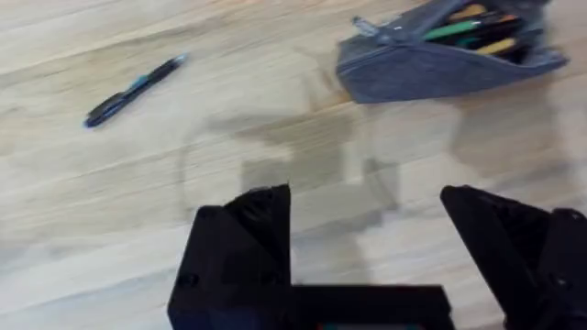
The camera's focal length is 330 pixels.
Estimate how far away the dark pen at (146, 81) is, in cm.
38.3
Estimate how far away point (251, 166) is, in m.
0.406
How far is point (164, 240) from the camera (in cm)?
40.7
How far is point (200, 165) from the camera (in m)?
0.403
